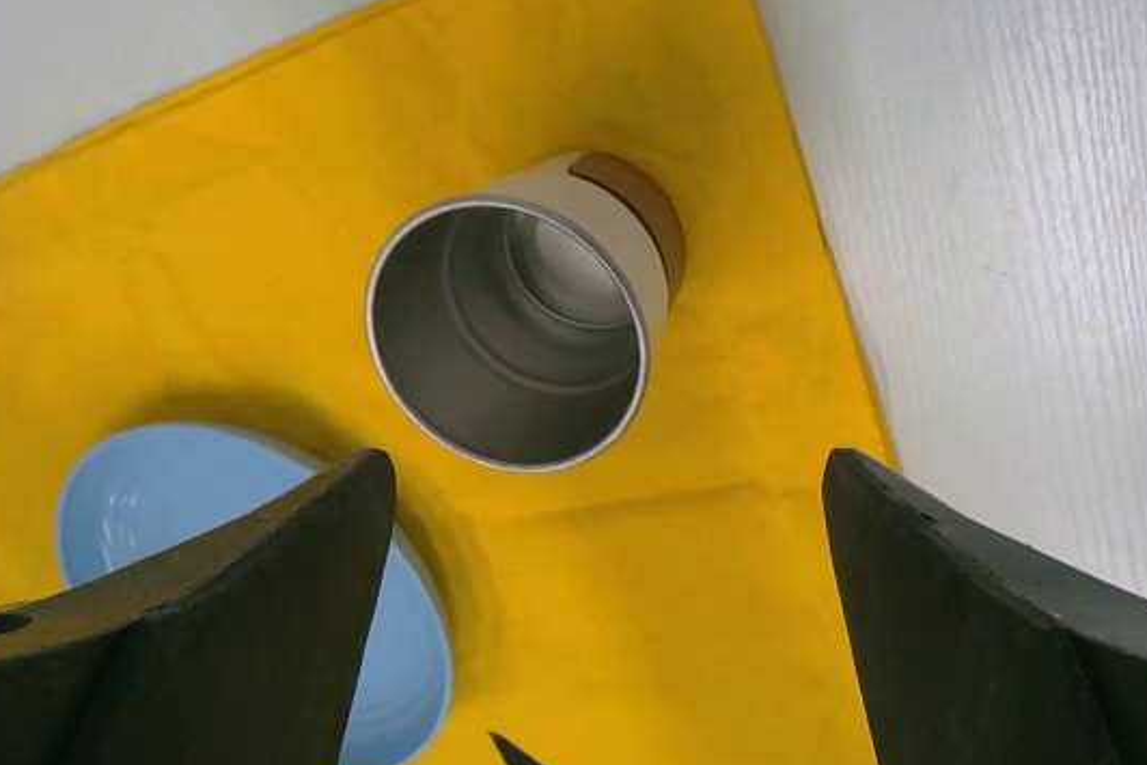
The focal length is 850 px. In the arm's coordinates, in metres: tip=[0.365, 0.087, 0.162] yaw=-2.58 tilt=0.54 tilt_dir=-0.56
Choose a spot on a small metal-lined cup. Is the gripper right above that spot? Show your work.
Small metal-lined cup: pixel (520, 296)
Spot straight below the gripper: (724, 248)
Gap right in the image ≈ -0.068 m
Gap up in the image ≈ -0.020 m
Image right, in the arm's axes = (cos(yaw), sin(yaw)) = (cos(-2.58), sin(-2.58)) = (-0.846, -0.533)
Image up, in the arm's axes = (-sin(yaw), cos(yaw)) = (0.533, -0.846)
Move = gap right × image right + gap up × image up = -0.068 × (-0.846, -0.533) + (-0.020) × (0.533, -0.846) = (0.047, 0.053) m
Target = tip + move = (0.365, 0.087) + (0.047, 0.053) = (0.412, 0.140) m
Distance to move = √(0.047² + 0.053²) = 0.071 m
Lined up (within 0.02 m)? 0.071 ≥ 0.02, so no
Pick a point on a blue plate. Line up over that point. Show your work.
Blue plate: pixel (156, 488)
Spot straight below the gripper: (724, 248)
Gap right in the image ≈ -0.252 m
Gap up in the image ≈ -0.131 m
Image right, in the arm's axes = (cos(yaw), sin(yaw)) = (cos(-2.58), sin(-2.58)) = (-0.846, -0.533)
Image up, in the arm's axes = (-sin(yaw), cos(yaw)) = (0.533, -0.846)
Move = gap right × image right + gap up × image up = -0.252 × (-0.846, -0.533) + (-0.131) × (0.533, -0.846) = (0.143, 0.245) m
Target = tip + move = (0.365, 0.087) + (0.143, 0.245) = (0.508, 0.332) m
Distance to move = √(0.143² + 0.245²) = 0.284 m
Lined up before the move (within 0.02 m)? 0.284 ≥ 0.02, so no
